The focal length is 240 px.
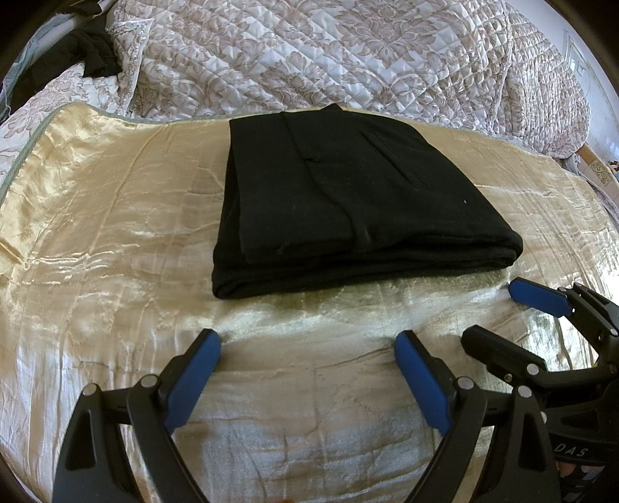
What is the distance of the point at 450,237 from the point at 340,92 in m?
0.384

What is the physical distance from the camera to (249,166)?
0.156m

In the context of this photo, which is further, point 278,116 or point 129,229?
point 278,116

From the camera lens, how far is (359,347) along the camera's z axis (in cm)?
10.9

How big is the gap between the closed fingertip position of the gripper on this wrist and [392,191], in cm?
9.6

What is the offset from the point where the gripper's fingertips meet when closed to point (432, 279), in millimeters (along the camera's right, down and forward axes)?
(77, -26, 1)

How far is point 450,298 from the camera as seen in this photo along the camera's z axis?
0.124 m

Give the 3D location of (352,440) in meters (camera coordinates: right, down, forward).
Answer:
(0.020, 0.077, 0.083)

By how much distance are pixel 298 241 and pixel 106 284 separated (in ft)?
0.434

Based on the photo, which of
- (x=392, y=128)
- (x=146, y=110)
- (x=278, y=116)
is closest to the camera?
(x=278, y=116)

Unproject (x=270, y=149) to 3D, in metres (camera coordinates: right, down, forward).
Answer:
(-0.027, -0.088, 0.164)

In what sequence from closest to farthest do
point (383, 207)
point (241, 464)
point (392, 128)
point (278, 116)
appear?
point (241, 464) → point (383, 207) → point (278, 116) → point (392, 128)

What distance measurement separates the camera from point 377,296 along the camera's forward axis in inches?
4.93

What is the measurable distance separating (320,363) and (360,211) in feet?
0.248

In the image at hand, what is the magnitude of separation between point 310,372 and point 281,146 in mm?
155

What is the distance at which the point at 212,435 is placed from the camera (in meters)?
0.080

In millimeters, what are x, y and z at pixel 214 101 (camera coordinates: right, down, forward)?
(-166, -297, 335)

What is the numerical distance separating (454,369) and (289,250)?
10.6 cm

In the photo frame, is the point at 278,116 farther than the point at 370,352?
Yes

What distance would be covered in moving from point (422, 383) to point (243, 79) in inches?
18.33

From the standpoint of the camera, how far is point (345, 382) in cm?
9.9

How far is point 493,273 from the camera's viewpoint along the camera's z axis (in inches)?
5.40

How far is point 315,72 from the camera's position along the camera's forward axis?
317 mm

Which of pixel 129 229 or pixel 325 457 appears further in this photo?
pixel 129 229

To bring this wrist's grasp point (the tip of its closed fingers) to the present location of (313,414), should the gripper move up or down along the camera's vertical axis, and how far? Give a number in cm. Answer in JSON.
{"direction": "down", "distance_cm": 3.1}

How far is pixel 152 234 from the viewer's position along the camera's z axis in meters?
0.147

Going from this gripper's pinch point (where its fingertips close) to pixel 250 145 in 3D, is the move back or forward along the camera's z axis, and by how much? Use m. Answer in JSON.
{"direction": "forward", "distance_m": 0.036}
